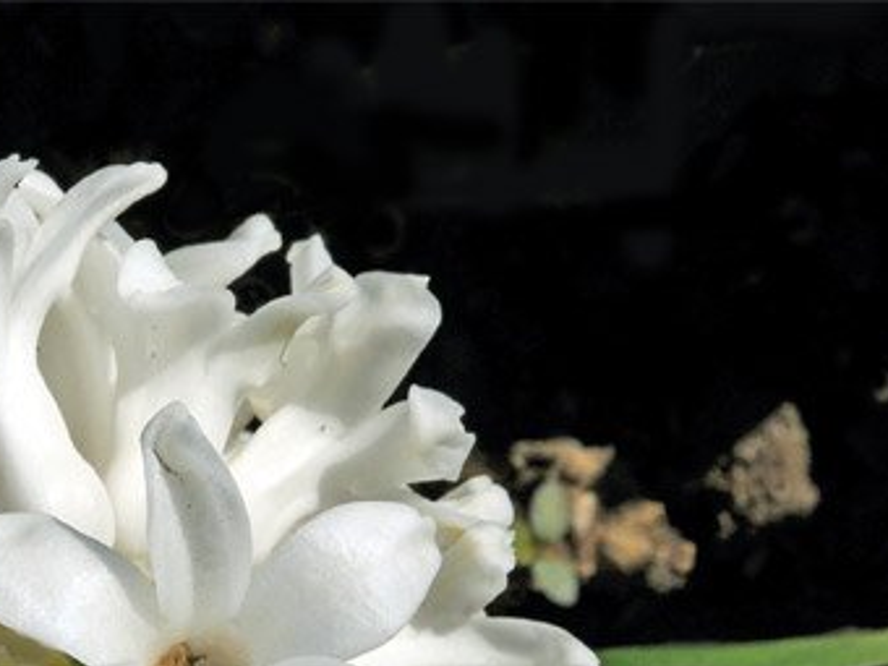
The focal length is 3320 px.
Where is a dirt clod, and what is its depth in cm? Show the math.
Position in the image: (769, 474)
Opposite edges: (732, 534), (800, 413)
Size in the image = sqrt((800 - 732)**2 + (534 - 413)**2) = 139 px
Physical size ~ 1.5 cm
Distance = focal length * physical size / size in the image = 3320 * 1.5 / 139 = 35.8 cm
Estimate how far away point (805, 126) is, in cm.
36.7
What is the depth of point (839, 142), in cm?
36.6
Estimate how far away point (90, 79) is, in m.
0.365
